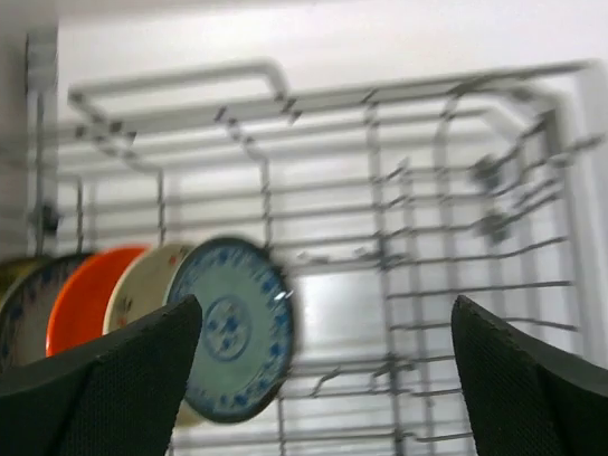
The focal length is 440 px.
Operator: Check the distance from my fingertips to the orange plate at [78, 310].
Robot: Something like 26.2 cm.
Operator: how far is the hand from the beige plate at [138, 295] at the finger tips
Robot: It measures 23.8 cm.
